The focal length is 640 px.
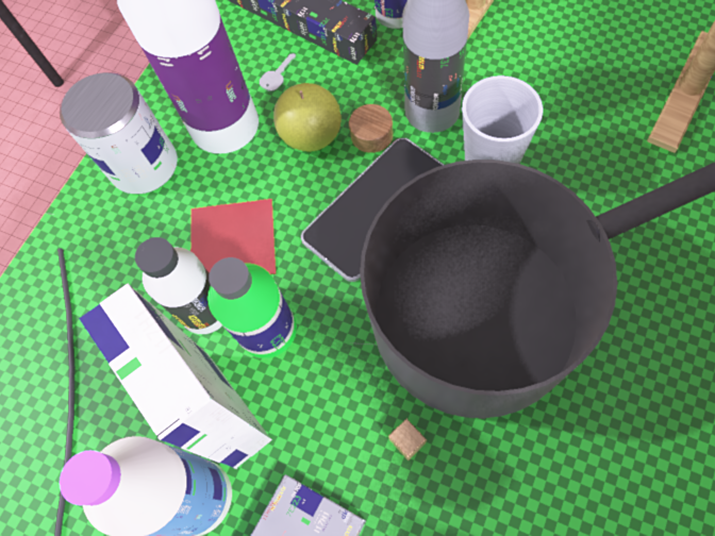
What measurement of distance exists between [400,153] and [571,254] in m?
0.209

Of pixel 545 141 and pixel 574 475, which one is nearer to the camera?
pixel 574 475

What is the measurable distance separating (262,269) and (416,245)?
0.172 meters

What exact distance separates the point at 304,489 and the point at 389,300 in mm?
188

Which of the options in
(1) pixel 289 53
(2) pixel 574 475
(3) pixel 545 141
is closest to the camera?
(2) pixel 574 475

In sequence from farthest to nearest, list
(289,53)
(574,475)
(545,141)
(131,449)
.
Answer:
1. (289,53)
2. (545,141)
3. (574,475)
4. (131,449)

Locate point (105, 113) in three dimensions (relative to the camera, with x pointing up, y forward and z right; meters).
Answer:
(0.141, 0.591, -0.228)

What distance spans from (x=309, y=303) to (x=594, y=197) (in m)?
0.307

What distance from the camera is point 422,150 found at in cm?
66.8

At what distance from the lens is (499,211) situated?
600 mm

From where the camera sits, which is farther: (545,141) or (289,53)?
(289,53)

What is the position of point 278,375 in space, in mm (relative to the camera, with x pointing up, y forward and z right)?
(-100, 595, -73)

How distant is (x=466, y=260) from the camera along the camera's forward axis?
2.032ft

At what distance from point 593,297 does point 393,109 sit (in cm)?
30.6

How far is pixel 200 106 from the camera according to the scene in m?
0.622

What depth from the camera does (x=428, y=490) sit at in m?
0.544

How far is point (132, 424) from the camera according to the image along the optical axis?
58.9cm

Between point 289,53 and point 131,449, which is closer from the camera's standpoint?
point 131,449

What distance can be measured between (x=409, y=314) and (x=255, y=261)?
0.162 meters

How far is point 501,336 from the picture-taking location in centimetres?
58.7

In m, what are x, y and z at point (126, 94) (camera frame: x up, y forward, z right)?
(0.160, 0.598, -0.212)

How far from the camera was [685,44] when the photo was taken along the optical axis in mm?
703

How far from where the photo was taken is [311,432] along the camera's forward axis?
0.572 m
